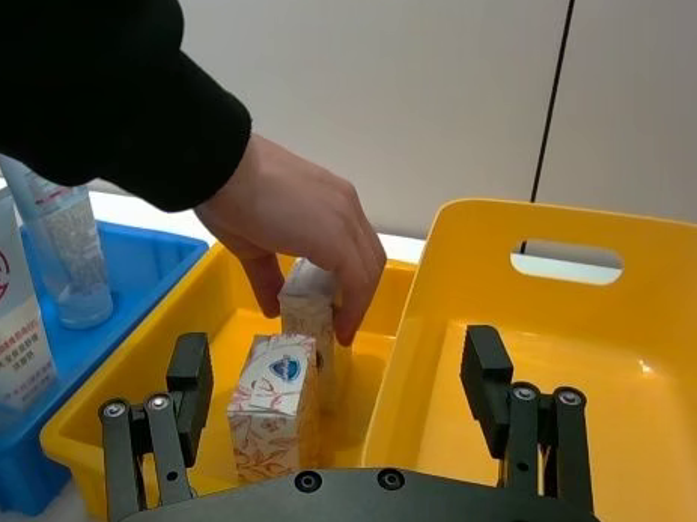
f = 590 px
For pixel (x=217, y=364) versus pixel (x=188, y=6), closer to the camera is pixel (x=217, y=364).
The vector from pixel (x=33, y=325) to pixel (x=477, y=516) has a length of 29.8 cm.
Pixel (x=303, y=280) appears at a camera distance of 33.7 cm.
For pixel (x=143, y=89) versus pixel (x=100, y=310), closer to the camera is pixel (x=143, y=89).
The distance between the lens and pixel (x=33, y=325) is 32.9 cm.
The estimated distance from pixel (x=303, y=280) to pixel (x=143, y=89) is 15.4 cm.
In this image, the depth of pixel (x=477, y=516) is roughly 11.4 cm.
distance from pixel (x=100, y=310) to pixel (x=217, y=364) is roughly 10.5 cm
